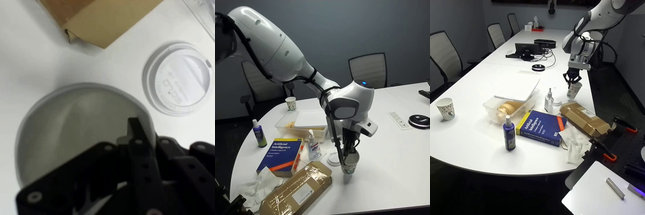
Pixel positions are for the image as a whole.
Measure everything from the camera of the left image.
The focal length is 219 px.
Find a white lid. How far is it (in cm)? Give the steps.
Pixel: (180, 78)
Edge pixels: (154, 107), (198, 50)
Apparent span = √((198 - 154)² + (107 - 50)²) = 72 px
True span ≈ 8.6 cm
Distance from the camera = focal length × true span / apparent span = 219 × 8.6 / 72 = 26.2 cm
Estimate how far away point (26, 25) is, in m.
0.250
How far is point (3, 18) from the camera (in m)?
0.245
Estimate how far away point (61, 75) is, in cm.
26.5
